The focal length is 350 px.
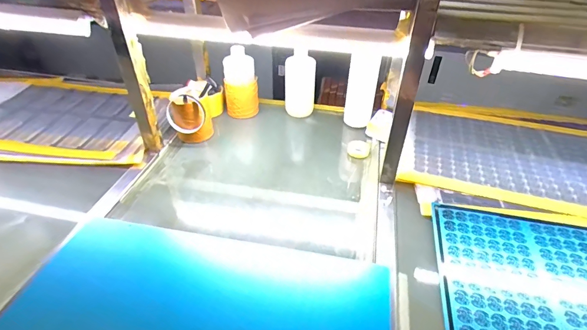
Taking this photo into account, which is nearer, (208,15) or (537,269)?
(537,269)

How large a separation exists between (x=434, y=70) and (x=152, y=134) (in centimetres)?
139.5

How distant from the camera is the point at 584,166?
72.5 cm

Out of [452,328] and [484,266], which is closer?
[452,328]

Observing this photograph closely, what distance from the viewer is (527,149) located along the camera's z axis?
760 millimetres

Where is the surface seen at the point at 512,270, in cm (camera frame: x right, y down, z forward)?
(33.4, 16.1, 52.9)

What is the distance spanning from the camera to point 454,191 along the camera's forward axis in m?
0.66

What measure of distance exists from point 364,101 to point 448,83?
1037mm

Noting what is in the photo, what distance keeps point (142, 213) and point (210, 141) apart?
0.28m

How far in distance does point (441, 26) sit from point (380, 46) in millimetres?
259

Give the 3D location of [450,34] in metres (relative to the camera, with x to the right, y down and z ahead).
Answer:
(0.240, -0.199, 0.529)

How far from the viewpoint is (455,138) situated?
799mm

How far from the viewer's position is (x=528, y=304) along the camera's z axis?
1.590ft

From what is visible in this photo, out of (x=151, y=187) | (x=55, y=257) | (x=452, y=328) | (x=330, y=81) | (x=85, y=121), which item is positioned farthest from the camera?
(x=330, y=81)

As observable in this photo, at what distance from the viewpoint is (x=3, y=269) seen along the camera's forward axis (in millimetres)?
577

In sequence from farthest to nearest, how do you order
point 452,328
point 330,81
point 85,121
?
point 330,81 → point 85,121 → point 452,328

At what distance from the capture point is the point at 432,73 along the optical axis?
165.1cm

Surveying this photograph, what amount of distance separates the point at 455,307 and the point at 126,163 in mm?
622

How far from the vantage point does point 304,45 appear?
78.5cm

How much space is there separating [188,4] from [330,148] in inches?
19.62

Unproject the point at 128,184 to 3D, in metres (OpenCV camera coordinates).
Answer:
(-0.311, 0.037, 0.651)

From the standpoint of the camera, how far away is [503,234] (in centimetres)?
57.9
